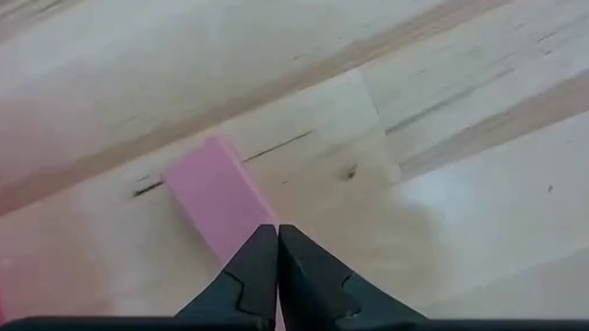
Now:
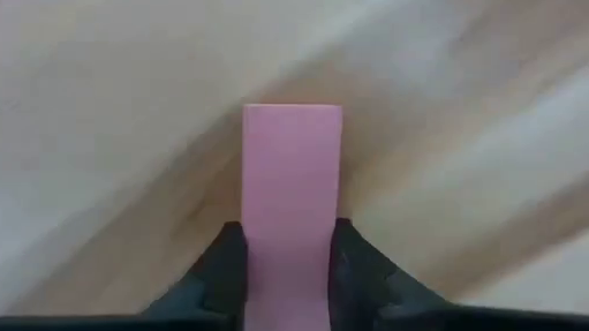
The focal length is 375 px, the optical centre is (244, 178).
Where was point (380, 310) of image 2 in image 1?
on the gripper
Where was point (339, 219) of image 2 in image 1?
on the gripper
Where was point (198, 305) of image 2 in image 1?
on the gripper
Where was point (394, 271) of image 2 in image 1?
on the gripper
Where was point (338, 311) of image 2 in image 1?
on the gripper
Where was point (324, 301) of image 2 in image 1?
on the gripper
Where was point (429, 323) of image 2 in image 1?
on the gripper
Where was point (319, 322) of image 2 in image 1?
on the gripper
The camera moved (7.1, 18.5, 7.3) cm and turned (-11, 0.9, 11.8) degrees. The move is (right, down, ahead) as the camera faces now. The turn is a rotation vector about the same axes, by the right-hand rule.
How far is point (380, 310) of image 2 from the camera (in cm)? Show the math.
Match in image 1: it moves with the camera, so can't triangulate
Depth by eye ≈ 5.9 cm
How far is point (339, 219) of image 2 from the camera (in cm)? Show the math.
Match in image 1: it moves with the camera, so can't triangulate
Depth by eye ≈ 10.5 cm
